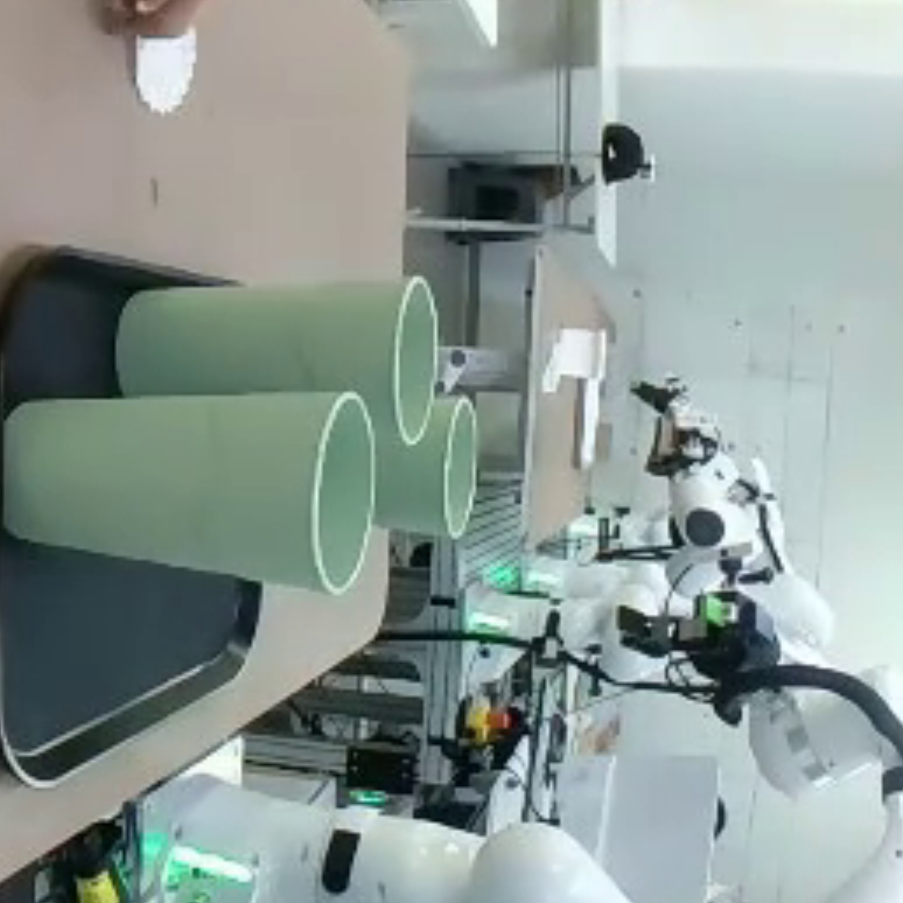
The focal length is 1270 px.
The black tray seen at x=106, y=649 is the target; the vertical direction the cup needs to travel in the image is down.
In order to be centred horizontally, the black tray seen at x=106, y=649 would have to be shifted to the right.
